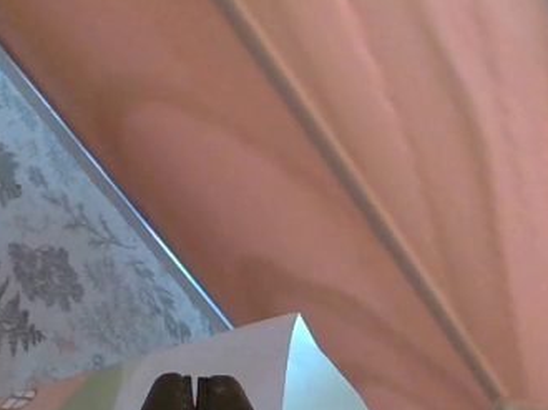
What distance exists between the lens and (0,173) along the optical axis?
1.545 ft

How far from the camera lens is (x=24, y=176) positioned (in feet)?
1.61

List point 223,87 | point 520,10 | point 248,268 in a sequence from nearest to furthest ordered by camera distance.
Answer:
point 520,10, point 223,87, point 248,268

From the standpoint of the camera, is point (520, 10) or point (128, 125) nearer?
point (520, 10)

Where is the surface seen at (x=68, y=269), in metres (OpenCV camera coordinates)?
(-0.162, 0.051, 0.498)

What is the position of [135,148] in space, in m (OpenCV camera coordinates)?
(-0.130, -0.053, 0.593)

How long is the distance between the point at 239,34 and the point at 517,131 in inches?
9.04

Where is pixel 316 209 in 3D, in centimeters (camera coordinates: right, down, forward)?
(3.7, 0.4, 60.5)

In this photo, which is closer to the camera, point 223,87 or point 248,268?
point 223,87

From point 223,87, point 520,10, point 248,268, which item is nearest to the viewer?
point 520,10

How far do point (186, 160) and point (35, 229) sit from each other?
0.16m

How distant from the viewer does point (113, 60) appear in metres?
0.54

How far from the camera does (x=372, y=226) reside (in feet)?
1.99

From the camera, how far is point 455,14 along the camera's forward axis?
48.5cm

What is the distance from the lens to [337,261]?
63.6 centimetres

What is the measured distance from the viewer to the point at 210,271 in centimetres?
66.7

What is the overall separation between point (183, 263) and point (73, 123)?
0.18 metres

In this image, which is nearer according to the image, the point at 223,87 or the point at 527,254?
the point at 223,87

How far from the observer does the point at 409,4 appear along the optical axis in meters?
0.48

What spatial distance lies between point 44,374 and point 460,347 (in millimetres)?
415

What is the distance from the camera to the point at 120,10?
1.698 feet

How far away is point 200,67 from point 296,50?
8.2 cm

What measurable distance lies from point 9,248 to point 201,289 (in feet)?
0.84
